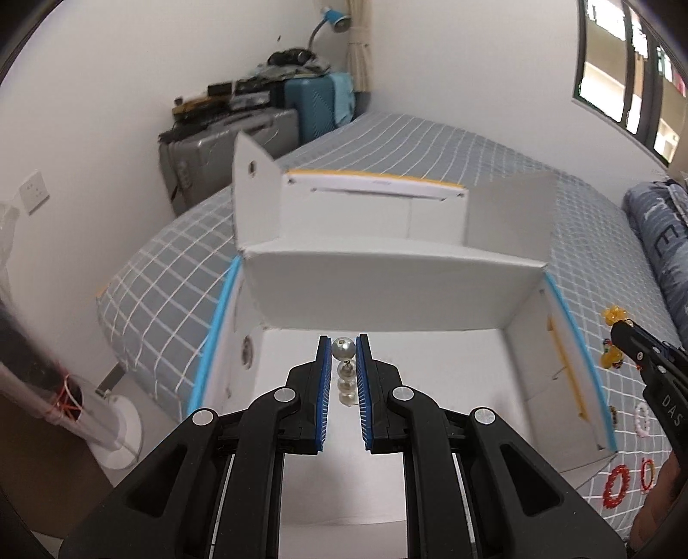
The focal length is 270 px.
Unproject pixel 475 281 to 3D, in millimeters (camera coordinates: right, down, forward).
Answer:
(140, -1, 253)

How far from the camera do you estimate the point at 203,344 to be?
283 millimetres

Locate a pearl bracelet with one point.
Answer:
[344, 370]

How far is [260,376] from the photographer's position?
265 millimetres

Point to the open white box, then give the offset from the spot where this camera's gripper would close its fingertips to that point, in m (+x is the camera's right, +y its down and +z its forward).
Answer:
[387,296], offset (0.046, -0.020, 0.138)

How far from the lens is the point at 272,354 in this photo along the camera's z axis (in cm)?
28.4

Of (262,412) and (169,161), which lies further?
(169,161)

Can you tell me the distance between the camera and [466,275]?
24.8 centimetres

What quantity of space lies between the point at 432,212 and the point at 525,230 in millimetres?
190

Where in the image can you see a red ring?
(617, 483)

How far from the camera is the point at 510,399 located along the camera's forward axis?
0.246 m

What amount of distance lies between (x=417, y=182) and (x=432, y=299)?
0.253 m

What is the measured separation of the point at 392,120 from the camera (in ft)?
3.282

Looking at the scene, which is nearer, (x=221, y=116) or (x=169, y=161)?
(x=169, y=161)

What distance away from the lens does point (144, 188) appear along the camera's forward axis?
2.063 feet

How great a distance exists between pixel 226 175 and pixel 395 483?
763 millimetres

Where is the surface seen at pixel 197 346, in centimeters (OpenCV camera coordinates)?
(-17.6, 7.8, 28.0)

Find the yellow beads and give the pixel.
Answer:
[612,316]

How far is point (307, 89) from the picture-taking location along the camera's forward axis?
2.482ft

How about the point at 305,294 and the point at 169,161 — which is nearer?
the point at 305,294
